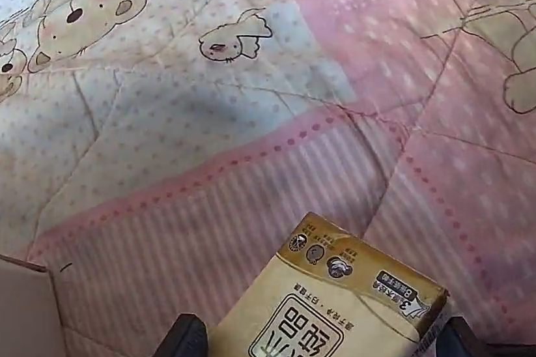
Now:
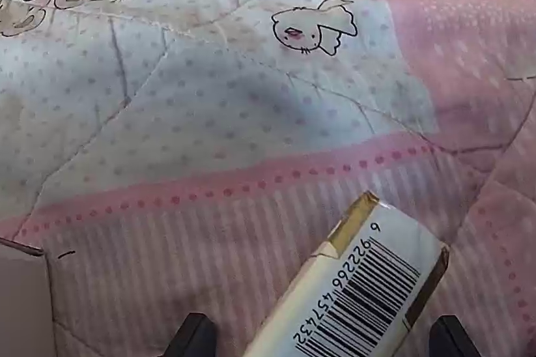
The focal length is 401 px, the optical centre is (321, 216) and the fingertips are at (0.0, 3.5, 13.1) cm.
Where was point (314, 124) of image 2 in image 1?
[243, 118]
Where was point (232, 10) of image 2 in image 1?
[169, 42]
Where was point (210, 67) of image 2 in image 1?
[155, 92]
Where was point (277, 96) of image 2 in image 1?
[209, 103]
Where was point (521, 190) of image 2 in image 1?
[448, 134]
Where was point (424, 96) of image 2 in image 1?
[337, 72]
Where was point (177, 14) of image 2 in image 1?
[124, 55]
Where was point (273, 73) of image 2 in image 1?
[203, 85]
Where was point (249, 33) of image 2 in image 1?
[183, 57]
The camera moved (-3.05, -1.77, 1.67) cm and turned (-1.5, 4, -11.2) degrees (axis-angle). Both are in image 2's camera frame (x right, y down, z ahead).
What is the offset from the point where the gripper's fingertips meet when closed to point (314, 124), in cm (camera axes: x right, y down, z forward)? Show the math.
Match in image 1: (243, 118)
Lens distortion: small
With the camera's turn undone = (243, 118) rotated by (1.5, -4, 11.2) degrees = (235, 89)
Disparity in x = 235 - 314 = -79 px
Pixels from centre = 235 - 321 = -86 px
Depth = (focal length * move right - pixels from centre * move ahead) / disparity = (401 * (-3.05) - (-86) * 1.67) / (-79) = (-1223.05 - (-143.62)) / (-79) = -1079.43 / (-79) = 13.7 cm
Right of the camera = (x - centre x) * depth / focal length = (314 - 321) * 13.7 / 401 = -0.2 cm
Down from the camera = (y - centre y) * depth / focal length = (124 - 216) * 13.7 / 401 = -3.1 cm
Offset = (right, down, depth) - fingertips = (-0.2, -3.1, 13.7) - (0.0, 3.5, 13.1) = (-0.2, -6.6, 0.6) cm
Is that point where the fingertips would close? no
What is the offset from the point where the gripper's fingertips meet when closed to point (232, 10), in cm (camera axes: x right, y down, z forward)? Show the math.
Match in image 1: (169, 42)
Lens distortion: too large to triangulate
Estimated depth ~ 14.5 cm
Right of the camera ~ -3.6 cm
Down from the camera ~ -8.4 cm
Offset = (right, down, depth) - fingertips = (-3.6, -8.4, 14.5) - (0.0, 3.5, 13.1) = (-3.6, -11.9, 1.4) cm
Is that point where the fingertips would close? no
